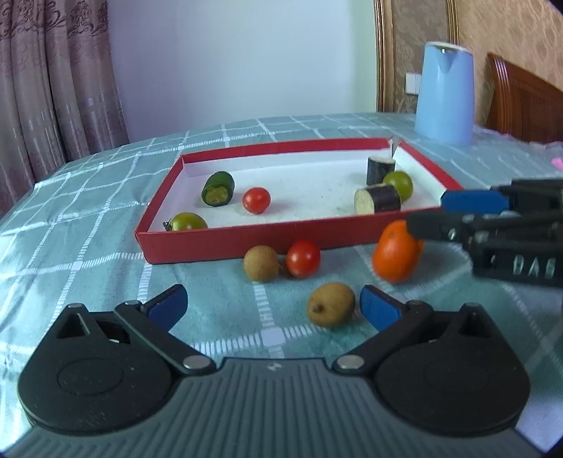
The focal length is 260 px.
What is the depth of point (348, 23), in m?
0.85
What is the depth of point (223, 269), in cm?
20.3
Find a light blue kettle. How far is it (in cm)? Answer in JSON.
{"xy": [445, 92], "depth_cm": 42.6}
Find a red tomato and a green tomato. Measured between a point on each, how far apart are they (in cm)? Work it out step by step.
Red tomato: at (303, 259), depth ≈ 18.0 cm
Green tomato: at (187, 222), depth ≈ 20.4 cm
Offset across the image ≈ 9.4 cm
Depth offset = 20.4 − 18.0 = 2.4 cm
Distance = √(offset across the image² + depth offset²) = √(9.4² + 2.4²) = 9.7 cm
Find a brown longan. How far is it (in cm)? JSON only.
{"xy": [331, 305], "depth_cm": 14.2}
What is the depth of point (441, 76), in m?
0.41
